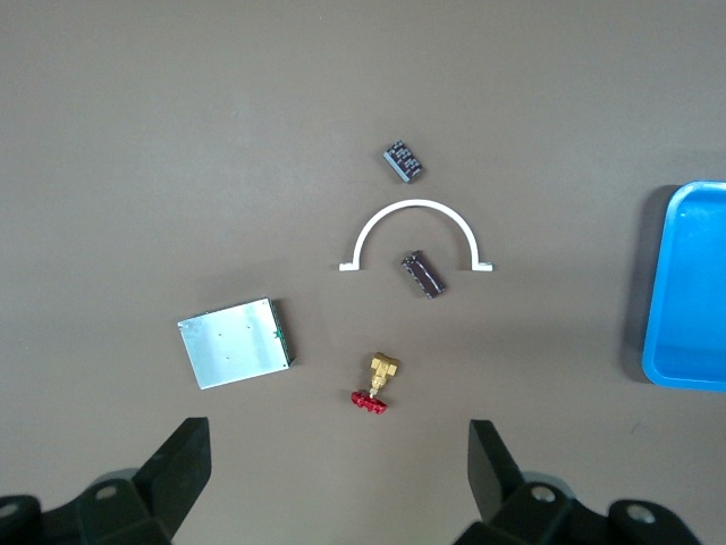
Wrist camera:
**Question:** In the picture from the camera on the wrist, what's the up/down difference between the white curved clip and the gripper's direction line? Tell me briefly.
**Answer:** Around 0.120 meters up, I think.

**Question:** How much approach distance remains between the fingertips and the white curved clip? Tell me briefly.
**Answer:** Roughly 0.411 meters ahead of the tips.

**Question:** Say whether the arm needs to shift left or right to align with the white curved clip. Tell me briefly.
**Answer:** Pretty sure it's right.

